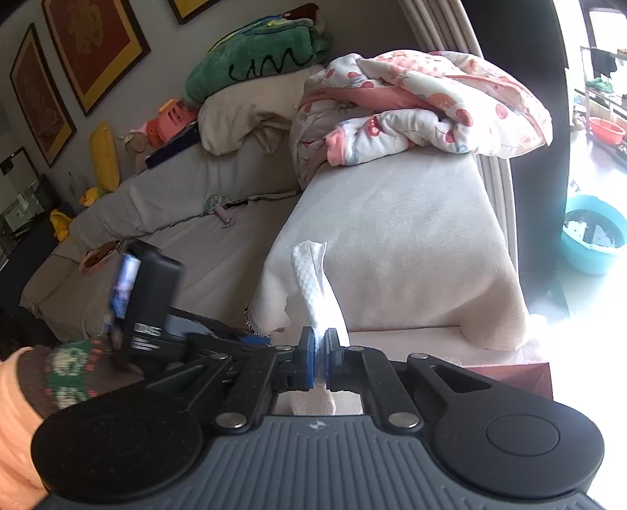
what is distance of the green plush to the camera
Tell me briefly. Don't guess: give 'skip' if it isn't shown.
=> The green plush lies at roughly 645 millimeters from the camera.
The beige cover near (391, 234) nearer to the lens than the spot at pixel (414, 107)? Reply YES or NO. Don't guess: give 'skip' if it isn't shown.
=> YES
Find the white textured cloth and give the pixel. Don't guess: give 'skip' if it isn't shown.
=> (313, 275)
